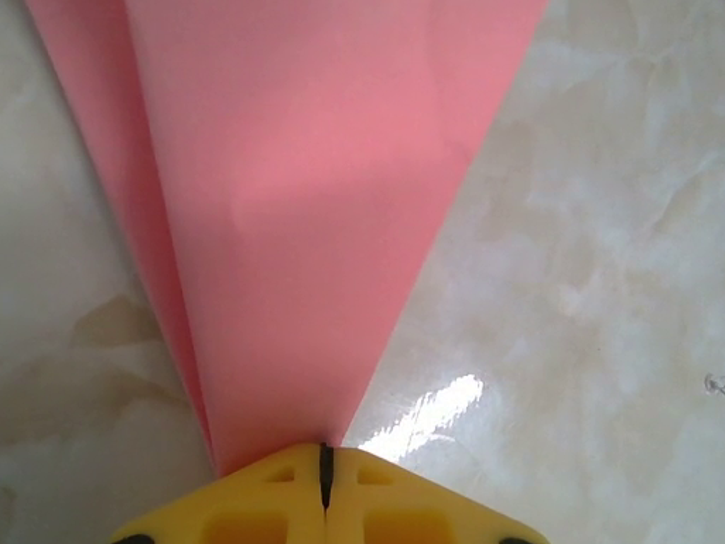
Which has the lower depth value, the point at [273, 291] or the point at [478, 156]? point at [273, 291]
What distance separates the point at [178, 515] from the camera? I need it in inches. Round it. 3
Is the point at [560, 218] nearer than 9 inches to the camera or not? Yes
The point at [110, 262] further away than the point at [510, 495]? No
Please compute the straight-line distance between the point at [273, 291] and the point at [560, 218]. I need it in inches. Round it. 3
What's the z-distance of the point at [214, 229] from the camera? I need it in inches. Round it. 3
